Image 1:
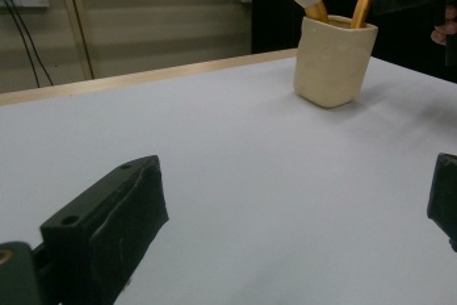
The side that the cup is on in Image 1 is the right.
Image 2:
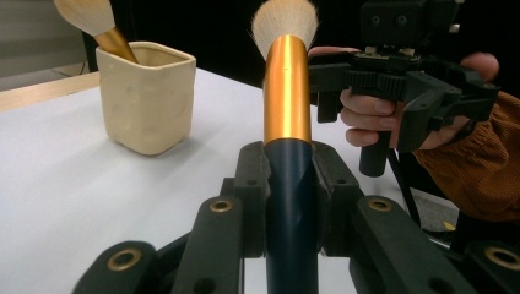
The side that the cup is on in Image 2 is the left.
